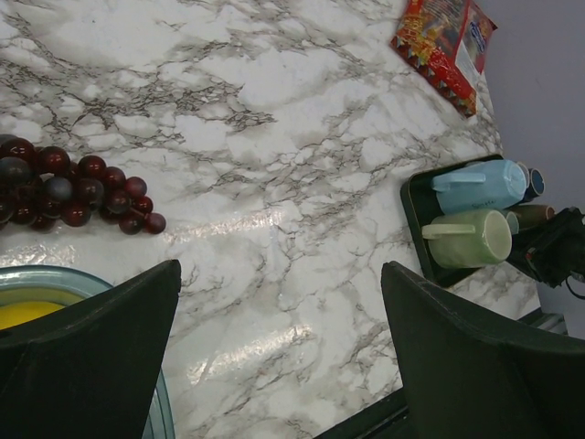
After a quarter turn counterclockwise, is the green mug located at (473, 238) above or below the marble located at (272, 123)?
Above
Which side of the green mug located at (473, 238) is the midpoint between the green mug located at (473, 238) and the marble located at (272, 123), right or left?
Left
Rotate this image 180 degrees: would the green mug located at (473, 238) then appear higher than the marble located at (272, 123)?
Yes
